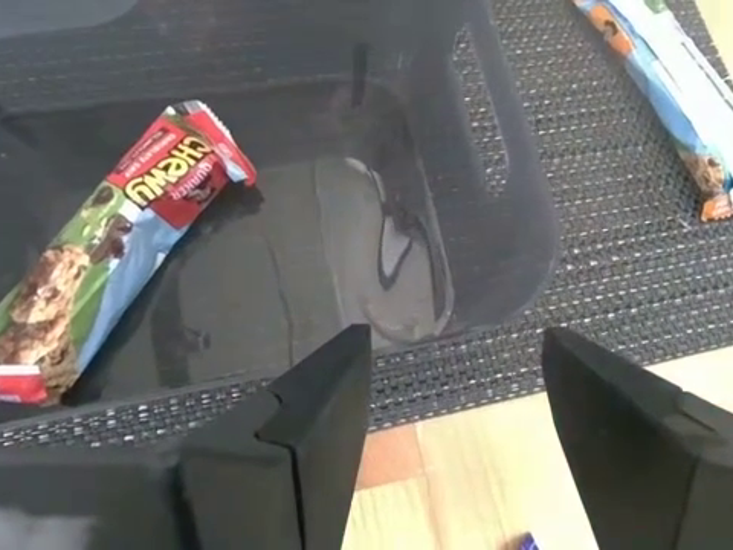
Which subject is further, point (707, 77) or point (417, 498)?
point (707, 77)

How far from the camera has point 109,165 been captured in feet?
0.663

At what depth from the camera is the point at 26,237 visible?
0.192m

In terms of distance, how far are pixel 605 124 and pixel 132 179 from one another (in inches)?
7.75

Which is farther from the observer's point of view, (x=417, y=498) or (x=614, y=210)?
(x=614, y=210)

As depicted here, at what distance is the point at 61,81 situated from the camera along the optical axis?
21.2cm

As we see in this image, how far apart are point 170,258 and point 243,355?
46mm

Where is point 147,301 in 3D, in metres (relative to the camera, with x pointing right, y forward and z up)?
(-0.078, 0.187, -0.010)

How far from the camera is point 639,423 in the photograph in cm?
6.6

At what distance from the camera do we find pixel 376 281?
19.2cm

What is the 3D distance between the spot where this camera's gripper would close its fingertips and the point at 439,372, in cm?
7.8

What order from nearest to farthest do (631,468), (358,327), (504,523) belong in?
(631,468) < (358,327) < (504,523)

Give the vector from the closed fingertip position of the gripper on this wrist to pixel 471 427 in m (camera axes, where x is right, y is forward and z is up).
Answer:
(0.017, 0.070, -0.037)

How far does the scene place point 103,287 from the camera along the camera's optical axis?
0.165 metres

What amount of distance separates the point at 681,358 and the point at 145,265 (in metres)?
0.205

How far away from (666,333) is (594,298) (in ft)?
0.106

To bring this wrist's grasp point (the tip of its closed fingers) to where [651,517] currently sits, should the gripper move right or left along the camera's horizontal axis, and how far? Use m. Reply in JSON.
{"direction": "right", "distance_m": 0.018}

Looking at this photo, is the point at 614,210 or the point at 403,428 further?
the point at 614,210

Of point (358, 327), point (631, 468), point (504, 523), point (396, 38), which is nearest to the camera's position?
point (631, 468)

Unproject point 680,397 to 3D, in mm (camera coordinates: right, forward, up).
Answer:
(46, 68, -18)

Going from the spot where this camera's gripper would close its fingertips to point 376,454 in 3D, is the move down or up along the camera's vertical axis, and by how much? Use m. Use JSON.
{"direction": "down", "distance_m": 0.045}

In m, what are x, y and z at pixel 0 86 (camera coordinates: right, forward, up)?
(-0.145, 0.211, 0.075)

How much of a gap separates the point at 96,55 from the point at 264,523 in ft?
0.738

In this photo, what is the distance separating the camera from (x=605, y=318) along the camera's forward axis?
0.626 ft

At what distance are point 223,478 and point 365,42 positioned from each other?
0.716 feet

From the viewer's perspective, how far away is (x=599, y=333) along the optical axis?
0.619ft

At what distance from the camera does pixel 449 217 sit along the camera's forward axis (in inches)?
7.90
